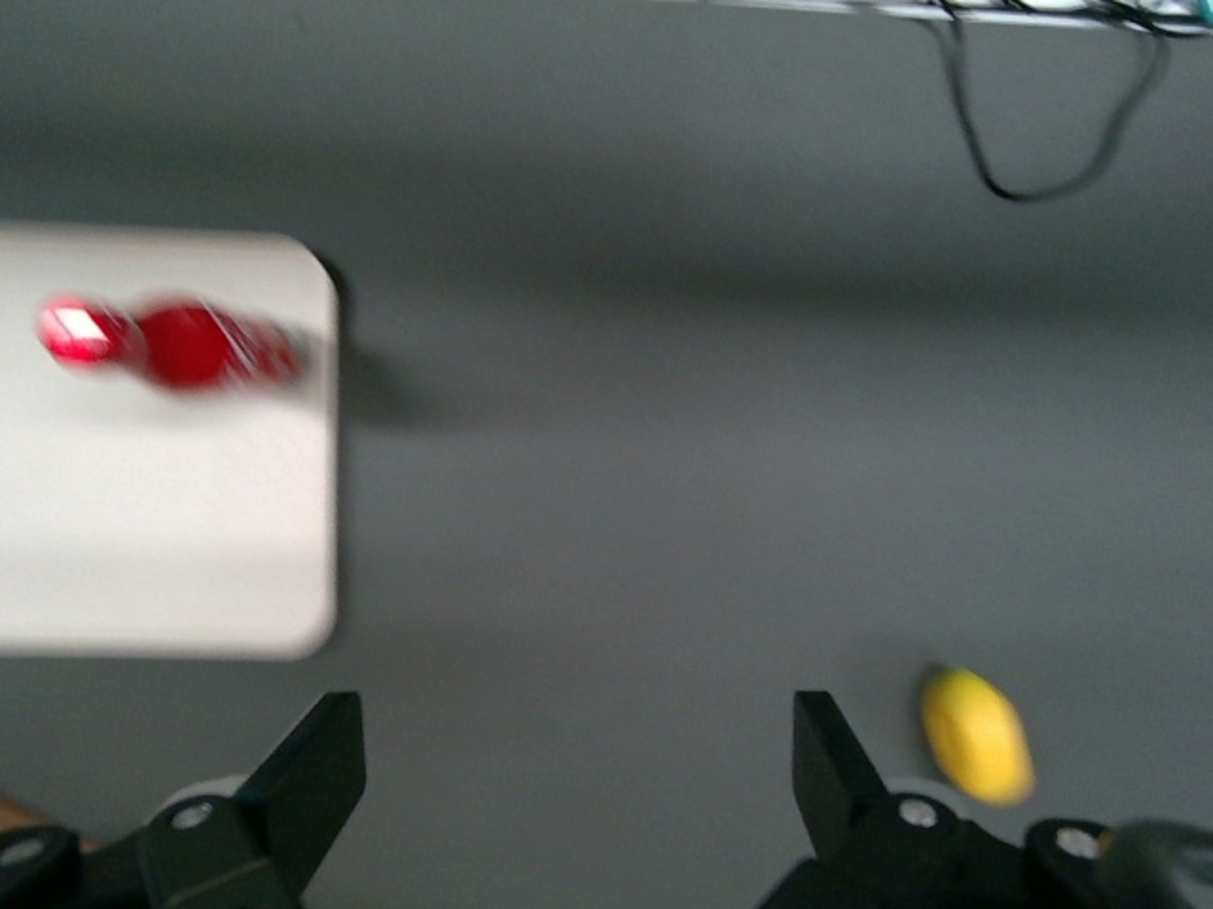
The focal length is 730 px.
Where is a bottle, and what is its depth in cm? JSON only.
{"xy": [179, 341], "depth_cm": 33.2}
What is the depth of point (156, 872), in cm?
8.5
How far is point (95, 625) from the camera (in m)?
0.477
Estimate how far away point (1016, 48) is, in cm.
48.7
